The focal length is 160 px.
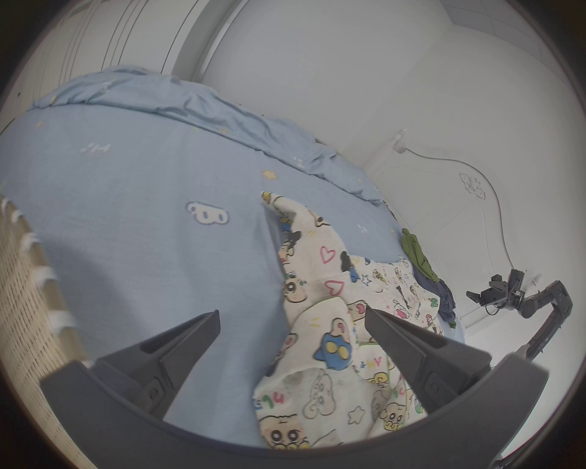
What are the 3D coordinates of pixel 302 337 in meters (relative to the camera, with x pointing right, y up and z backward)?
(0.008, -0.084, -0.115)

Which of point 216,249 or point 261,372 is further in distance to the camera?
point 216,249

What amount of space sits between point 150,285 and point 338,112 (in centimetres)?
178.9

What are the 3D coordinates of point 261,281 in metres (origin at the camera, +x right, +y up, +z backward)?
(-0.032, -0.049, -0.161)

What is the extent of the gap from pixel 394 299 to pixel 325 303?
0.23m

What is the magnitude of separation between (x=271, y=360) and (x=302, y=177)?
42.1 centimetres

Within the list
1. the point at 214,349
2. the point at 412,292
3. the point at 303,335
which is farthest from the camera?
the point at 412,292

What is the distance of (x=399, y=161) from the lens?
1022 millimetres

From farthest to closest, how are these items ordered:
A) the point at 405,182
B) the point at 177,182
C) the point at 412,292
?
1. the point at 405,182
2. the point at 412,292
3. the point at 177,182

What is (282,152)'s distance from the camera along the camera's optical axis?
439 mm

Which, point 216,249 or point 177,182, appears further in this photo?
point 177,182

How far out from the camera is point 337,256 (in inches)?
7.65

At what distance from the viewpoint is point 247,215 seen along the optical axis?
0.702 ft

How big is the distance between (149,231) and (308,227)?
172 mm

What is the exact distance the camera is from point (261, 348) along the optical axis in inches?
4.60

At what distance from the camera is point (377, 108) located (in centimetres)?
125.4

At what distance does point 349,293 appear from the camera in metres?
0.17

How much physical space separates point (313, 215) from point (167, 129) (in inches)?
13.77

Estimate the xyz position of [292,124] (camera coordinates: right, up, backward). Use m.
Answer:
(0.001, 0.488, -0.619)

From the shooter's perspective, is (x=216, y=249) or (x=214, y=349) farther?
(x=216, y=249)

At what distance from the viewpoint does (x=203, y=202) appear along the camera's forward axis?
0.18m

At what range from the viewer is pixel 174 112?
0.887ft

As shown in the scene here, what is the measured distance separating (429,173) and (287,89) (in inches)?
50.05
